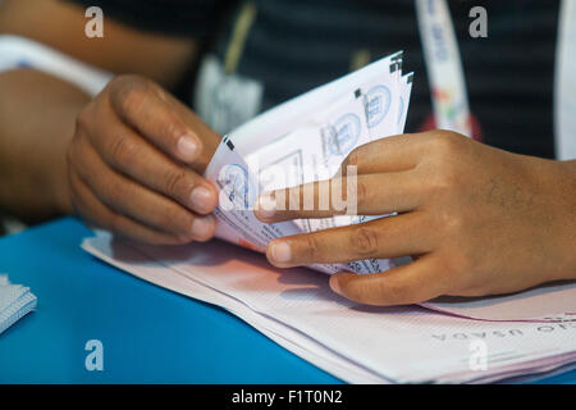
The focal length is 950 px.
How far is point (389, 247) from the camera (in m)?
0.44
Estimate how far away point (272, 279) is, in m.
0.49
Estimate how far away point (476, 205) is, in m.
0.45
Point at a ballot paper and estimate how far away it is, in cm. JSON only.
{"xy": [306, 154], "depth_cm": 48.7}
